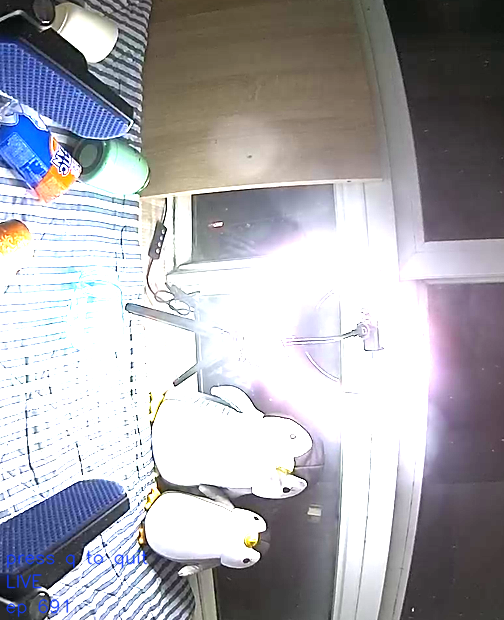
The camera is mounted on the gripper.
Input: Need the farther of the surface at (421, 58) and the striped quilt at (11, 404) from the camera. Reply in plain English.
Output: Out of the surface at (421, 58) and the striped quilt at (11, 404), the one further from the camera is the surface at (421, 58).
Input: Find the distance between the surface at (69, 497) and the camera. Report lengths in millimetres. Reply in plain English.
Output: From the lens, the surface at (69, 497) is about 96 mm away.
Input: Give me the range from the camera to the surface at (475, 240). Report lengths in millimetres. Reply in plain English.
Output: The camera sees the surface at (475, 240) at a depth of 563 mm.
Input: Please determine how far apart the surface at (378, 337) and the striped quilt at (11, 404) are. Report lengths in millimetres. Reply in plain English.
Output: The real-world distance between the surface at (378, 337) and the striped quilt at (11, 404) is approximately 514 mm.
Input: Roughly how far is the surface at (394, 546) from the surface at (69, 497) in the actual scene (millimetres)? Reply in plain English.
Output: The real-world distance between the surface at (394, 546) and the surface at (69, 497) is approximately 748 mm.
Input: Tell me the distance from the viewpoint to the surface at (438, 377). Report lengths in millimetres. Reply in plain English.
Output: Measured from the camera, the surface at (438, 377) is 631 mm away.
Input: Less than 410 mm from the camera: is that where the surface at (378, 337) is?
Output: No.
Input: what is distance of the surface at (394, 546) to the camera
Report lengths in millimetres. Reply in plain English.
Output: The camera depth at the surface at (394, 546) is 641 mm.
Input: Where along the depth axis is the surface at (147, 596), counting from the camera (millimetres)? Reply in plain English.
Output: The image puts the surface at (147, 596) at a depth of 558 mm.
